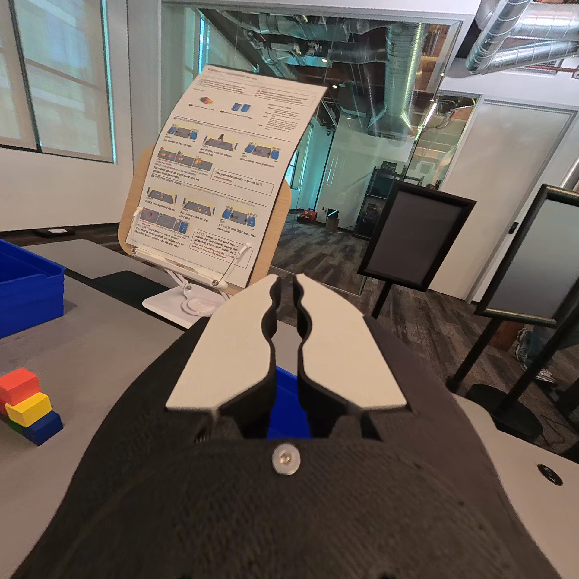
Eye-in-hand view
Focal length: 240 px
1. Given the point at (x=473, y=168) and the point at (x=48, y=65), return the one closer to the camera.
the point at (x=48, y=65)
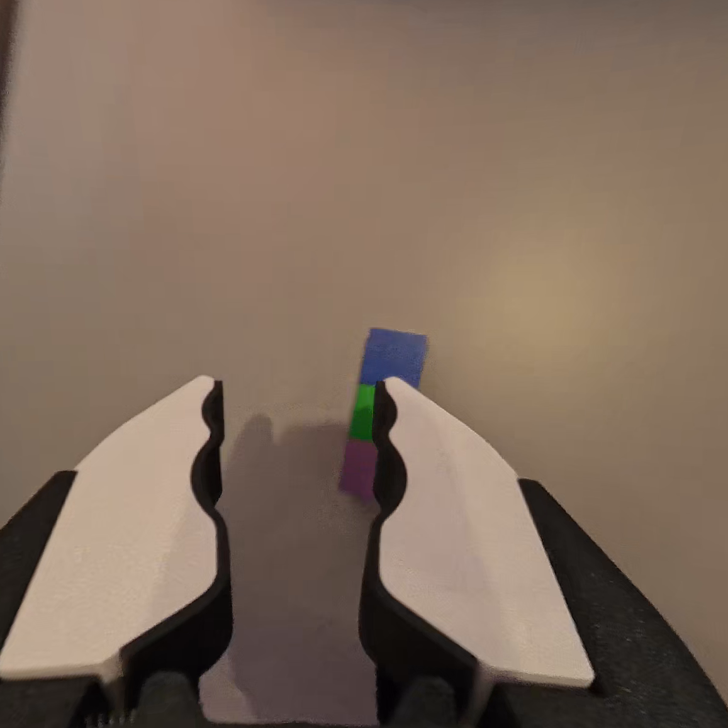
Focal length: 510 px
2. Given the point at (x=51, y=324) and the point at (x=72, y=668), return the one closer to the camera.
the point at (x=72, y=668)
